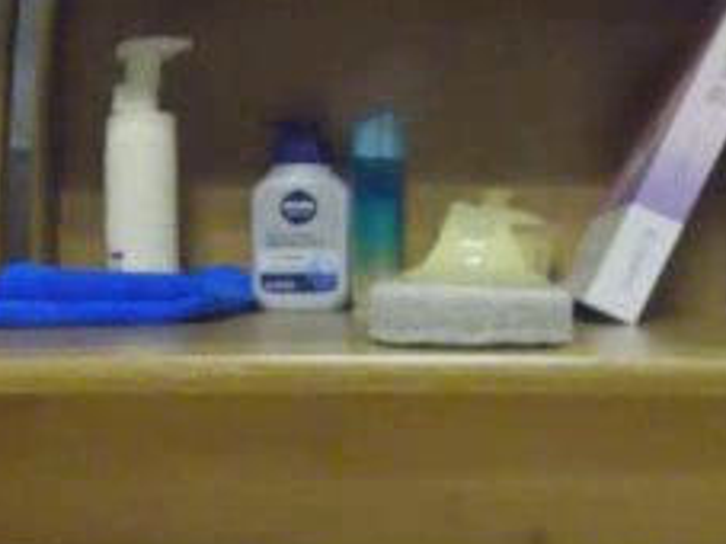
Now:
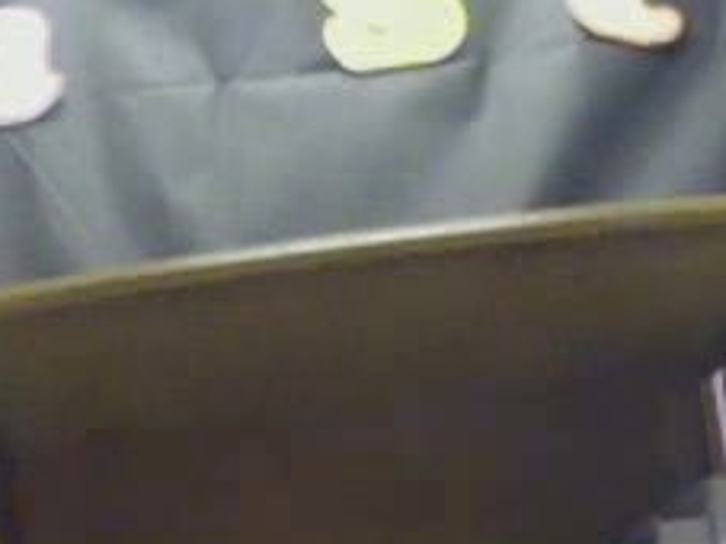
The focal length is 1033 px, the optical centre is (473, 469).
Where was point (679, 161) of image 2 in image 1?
out of view
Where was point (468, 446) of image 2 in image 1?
out of view
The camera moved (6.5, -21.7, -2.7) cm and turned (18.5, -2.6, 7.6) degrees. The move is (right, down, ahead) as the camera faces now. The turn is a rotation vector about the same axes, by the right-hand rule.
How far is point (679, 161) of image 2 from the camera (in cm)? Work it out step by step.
Same point in image 1: out of view, so can't triangulate
Depth by eye ≈ 120.5 cm
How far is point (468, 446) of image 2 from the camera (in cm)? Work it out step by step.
Same point in image 1: out of view, so can't triangulate
Depth by eye ≈ 73.7 cm
